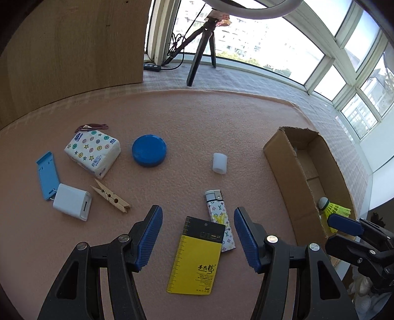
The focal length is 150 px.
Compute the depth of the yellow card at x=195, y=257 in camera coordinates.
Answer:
14.9 centimeters
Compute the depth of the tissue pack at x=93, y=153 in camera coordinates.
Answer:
16.3 centimeters
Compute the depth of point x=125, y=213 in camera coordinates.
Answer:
16.2 centimeters
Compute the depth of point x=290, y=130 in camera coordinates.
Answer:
24.8 centimeters
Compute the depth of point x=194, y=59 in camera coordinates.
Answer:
31.6 centimeters
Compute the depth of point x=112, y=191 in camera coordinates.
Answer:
17.3 centimeters
